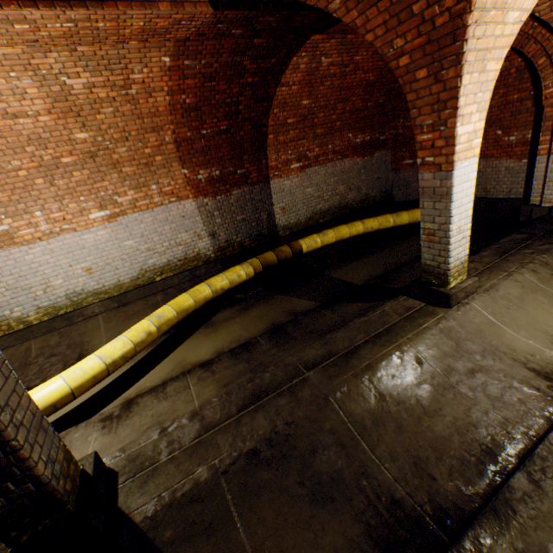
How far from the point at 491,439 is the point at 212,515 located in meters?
2.53

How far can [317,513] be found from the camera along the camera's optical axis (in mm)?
2234

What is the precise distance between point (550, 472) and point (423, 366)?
3.99 ft

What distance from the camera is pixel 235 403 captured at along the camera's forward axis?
308 centimetres

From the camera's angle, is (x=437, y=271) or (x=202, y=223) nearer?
(x=437, y=271)

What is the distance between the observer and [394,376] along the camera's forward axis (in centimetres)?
309

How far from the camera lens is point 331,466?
2486 millimetres

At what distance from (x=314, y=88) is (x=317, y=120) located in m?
0.83

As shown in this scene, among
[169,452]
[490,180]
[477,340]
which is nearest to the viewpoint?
[169,452]

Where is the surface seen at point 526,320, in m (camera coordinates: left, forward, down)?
(-3.31, 3.66, 0.59)

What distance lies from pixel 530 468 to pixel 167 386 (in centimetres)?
415

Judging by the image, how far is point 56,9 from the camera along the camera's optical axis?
2977 millimetres

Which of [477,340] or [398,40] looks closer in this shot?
[398,40]

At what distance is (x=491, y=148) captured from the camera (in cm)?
738

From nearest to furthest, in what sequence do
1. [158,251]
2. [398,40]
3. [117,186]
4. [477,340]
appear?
[398,40] → [477,340] → [117,186] → [158,251]

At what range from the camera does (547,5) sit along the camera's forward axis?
4.64 meters

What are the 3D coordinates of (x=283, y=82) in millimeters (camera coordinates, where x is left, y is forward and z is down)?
(-165, 6215, -4360)

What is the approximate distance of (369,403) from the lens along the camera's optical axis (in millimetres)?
2885

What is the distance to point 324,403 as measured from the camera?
2.85 meters

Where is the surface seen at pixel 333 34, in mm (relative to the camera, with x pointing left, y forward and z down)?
(-1154, 5555, -4852)

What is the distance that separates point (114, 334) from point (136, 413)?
269 cm

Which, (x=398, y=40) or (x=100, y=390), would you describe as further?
(x=100, y=390)

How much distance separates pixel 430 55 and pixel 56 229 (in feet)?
22.1
